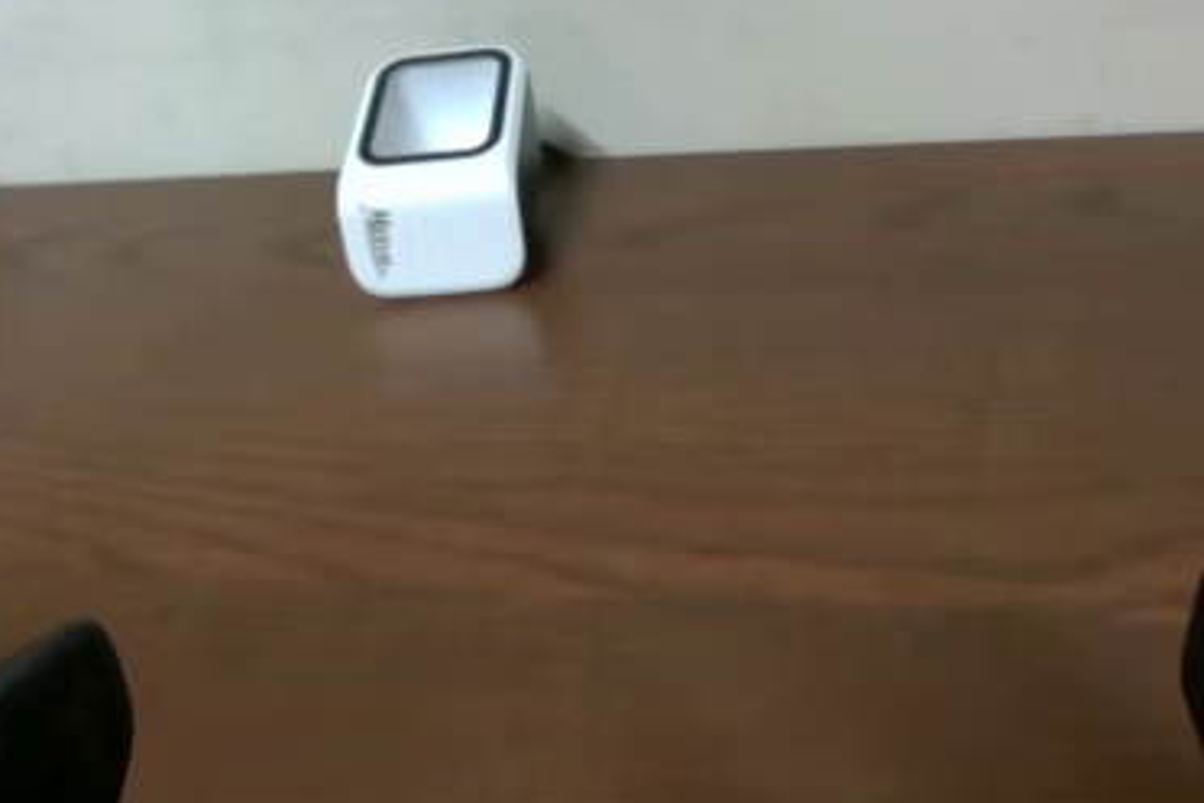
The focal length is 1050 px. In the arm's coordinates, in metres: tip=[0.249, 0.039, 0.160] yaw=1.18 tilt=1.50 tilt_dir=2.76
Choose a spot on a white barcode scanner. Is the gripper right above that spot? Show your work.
White barcode scanner: pixel (445, 150)
Where the gripper would land: below the image
Gap right in the image ≈ -0.100 m
Gap up in the image ≈ 0.408 m
Image right, in the arm's axes = (cos(yaw), sin(yaw)) = (cos(1.18), sin(1.18)) = (0.381, 0.925)
Image up, in the arm's axes = (-sin(yaw), cos(yaw)) = (-0.925, 0.381)
Move = gap right × image right + gap up × image up = -0.100 × (0.381, 0.925) + 0.408 × (-0.925, 0.381) = (-0.416, 0.063) m
New position = tip + move = (0.249, 0.039) + (-0.416, 0.063) = (-0.167, 0.102) m
Length of the move = √((-0.416)² + 0.063²) = 0.421 m
Lined up (within 0.02 m)? 0.421 ≥ 0.02, so no
